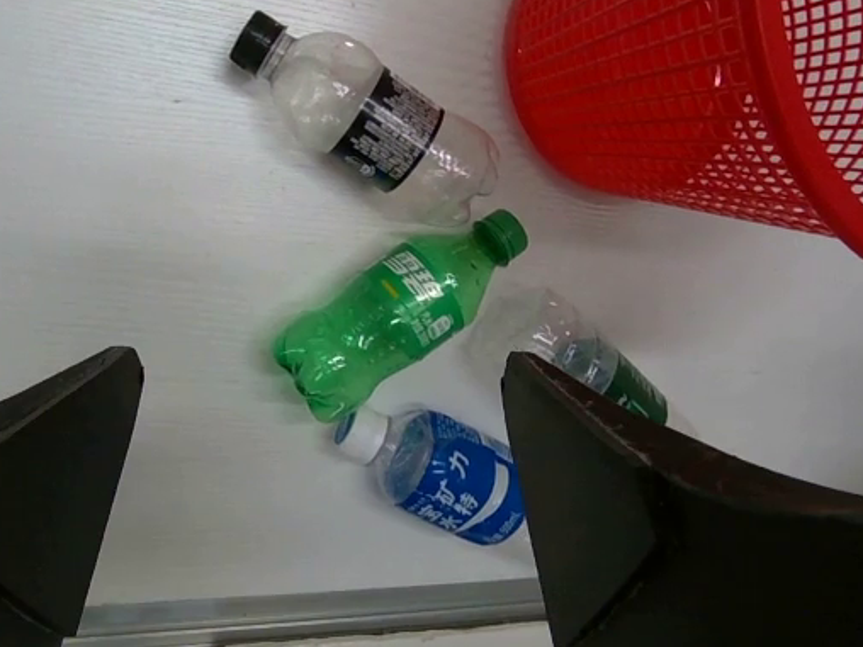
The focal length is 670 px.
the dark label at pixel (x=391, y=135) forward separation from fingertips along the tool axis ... 19.6 cm.
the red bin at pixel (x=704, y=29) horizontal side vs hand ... Right.
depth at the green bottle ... 35.2 cm.
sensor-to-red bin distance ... 25.5 cm.
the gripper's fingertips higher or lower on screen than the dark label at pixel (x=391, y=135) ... Lower.
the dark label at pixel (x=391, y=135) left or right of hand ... Right.
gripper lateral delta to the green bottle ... Right: 4.5 cm.
